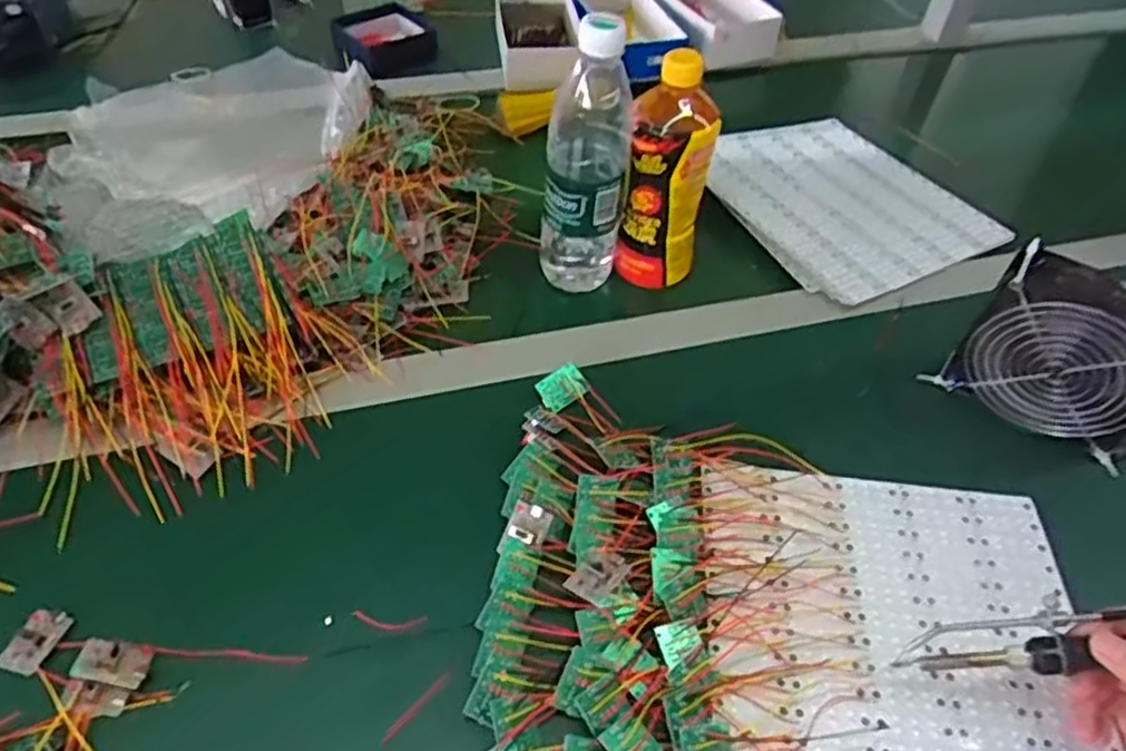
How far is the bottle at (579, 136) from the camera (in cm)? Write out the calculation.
Opposite edges: (600, 12), (575, 294)
Actual span ~ 22.3 cm
Span in pixels = sqrt((600 - 575)**2 + (294 - 12)**2) = 283 px
Focal length ~ 800 px
Depth = focal length * actual span / span in pixels = 800 * 22.3 / 283 = 63.0 cm
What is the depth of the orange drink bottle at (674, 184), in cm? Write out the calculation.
Opposite edges: (685, 48), (656, 290)
Actual span ~ 19.8 cm
Span in pixels = sqrt((685 - 656)**2 + (290 - 48)**2) = 244 px
Depth = focal length * actual span / span in pixels = 800 * 19.8 / 244 = 64.9 cm
